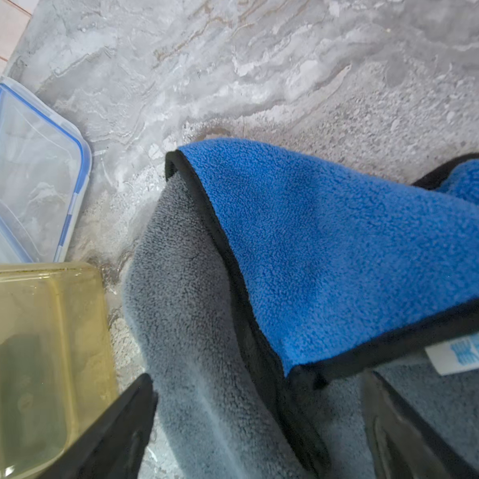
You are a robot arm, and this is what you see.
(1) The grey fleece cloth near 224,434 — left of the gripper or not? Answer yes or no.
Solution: Yes.
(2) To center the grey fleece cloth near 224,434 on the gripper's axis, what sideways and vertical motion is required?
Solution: Move 1.6 centimetres to the left and 3.7 centimetres down.
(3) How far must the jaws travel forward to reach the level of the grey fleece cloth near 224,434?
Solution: Roughly 0.6 centimetres ahead of the tips.
